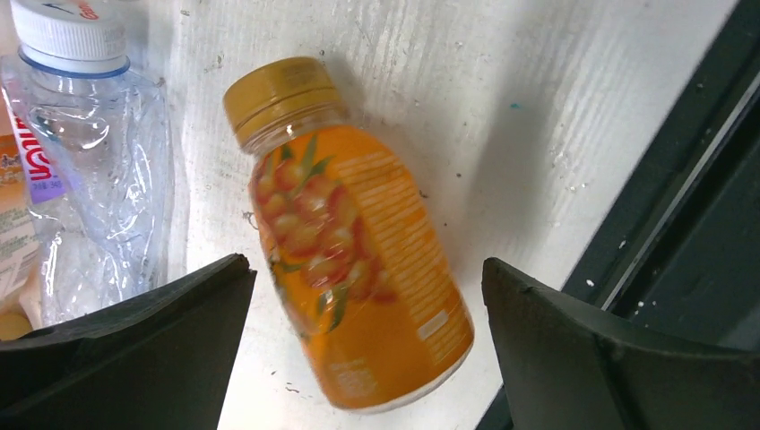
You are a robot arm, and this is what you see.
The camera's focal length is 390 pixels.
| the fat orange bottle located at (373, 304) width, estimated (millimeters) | 54 |
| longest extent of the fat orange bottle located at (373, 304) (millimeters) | 118 |
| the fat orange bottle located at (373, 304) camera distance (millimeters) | 117 |
